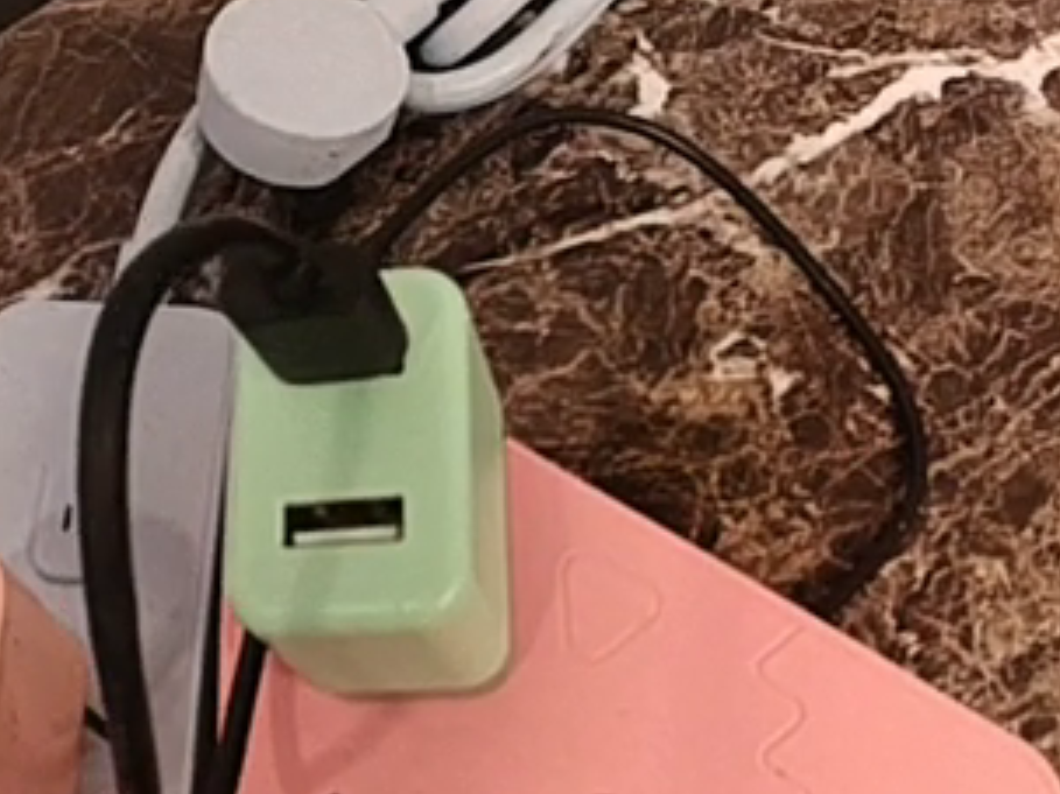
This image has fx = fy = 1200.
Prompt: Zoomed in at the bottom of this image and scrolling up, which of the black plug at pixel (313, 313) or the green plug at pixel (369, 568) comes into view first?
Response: the green plug

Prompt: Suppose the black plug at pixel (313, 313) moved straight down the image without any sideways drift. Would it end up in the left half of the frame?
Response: yes

